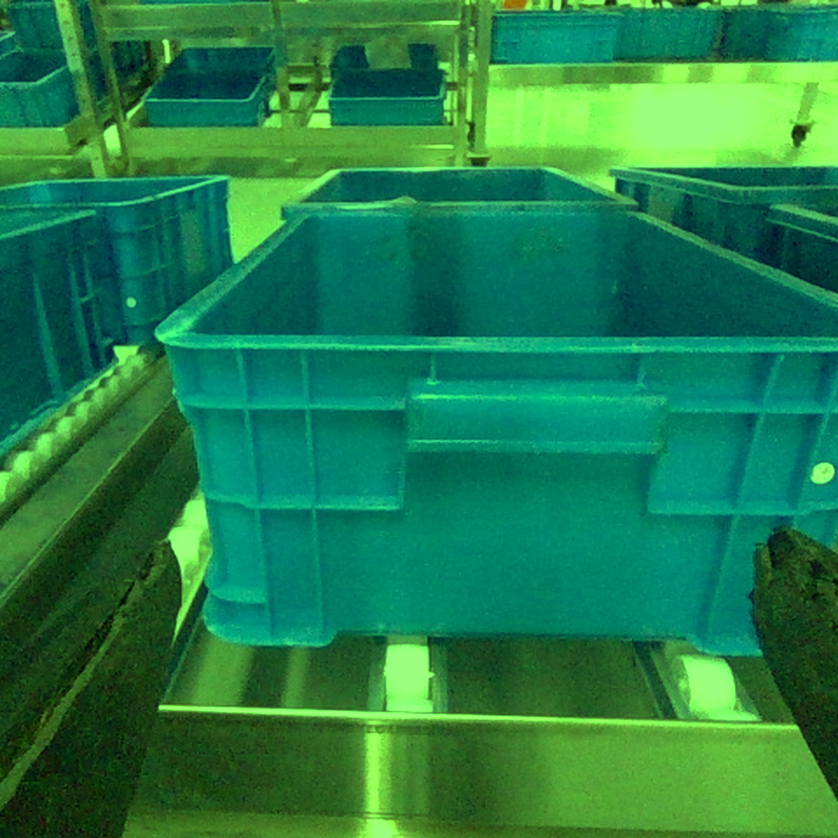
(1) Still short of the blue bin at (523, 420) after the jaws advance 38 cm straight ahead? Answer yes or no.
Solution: No.
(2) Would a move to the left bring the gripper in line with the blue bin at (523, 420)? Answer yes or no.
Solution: No.
